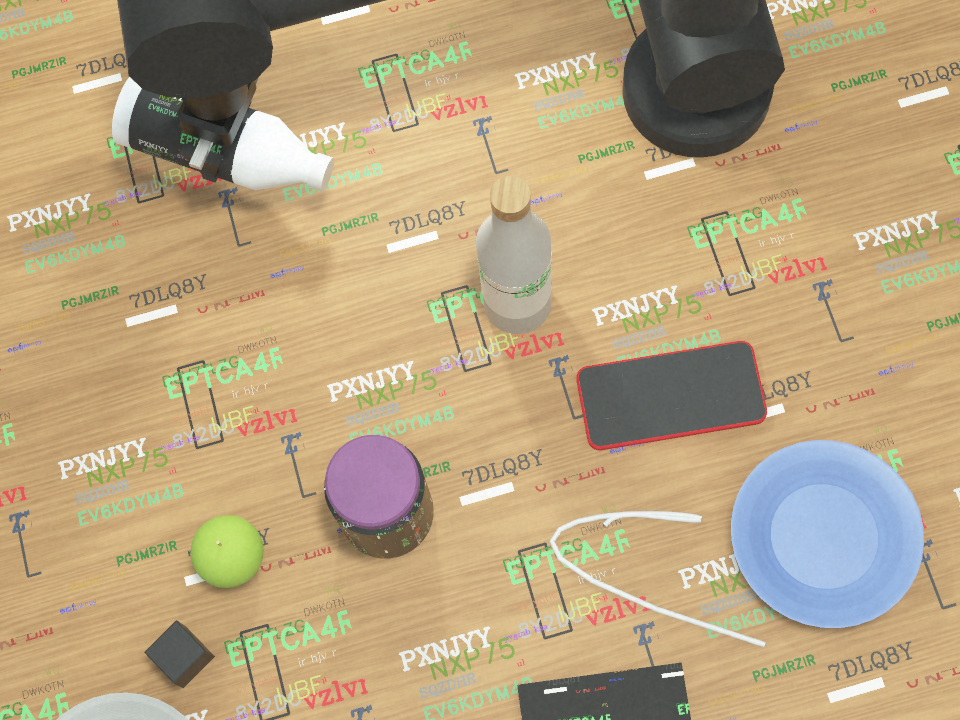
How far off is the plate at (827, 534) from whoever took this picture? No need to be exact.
The depth is 4 feet.
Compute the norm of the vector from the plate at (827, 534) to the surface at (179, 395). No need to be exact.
About 2 feet apart.
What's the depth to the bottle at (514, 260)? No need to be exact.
Depth: 4 feet.
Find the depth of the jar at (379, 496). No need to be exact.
Depth: 4 feet.
